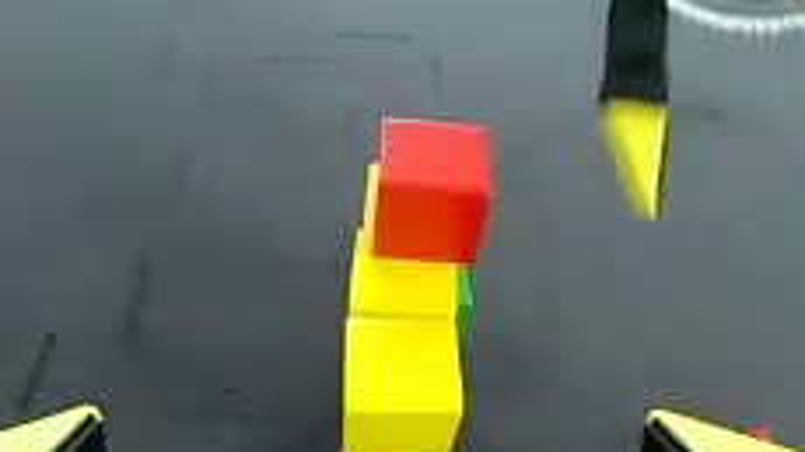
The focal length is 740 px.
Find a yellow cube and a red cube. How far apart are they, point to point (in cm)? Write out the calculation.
Yellow cube: at (400, 362), depth ≈ 18.9 cm
Red cube: at (432, 204), depth ≈ 20.0 cm
Gap in the image plane ≈ 4.2 cm
Depth gap = 20.0 - 18.9 = 1.1 cm
Distance = sqrt(gap in the image plane^2 + depth gap^2) = sqrt(4.2^2 + 1.1^2) = 4.3 cm
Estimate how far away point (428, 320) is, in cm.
20.0
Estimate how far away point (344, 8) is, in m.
0.49
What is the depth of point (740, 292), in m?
0.32
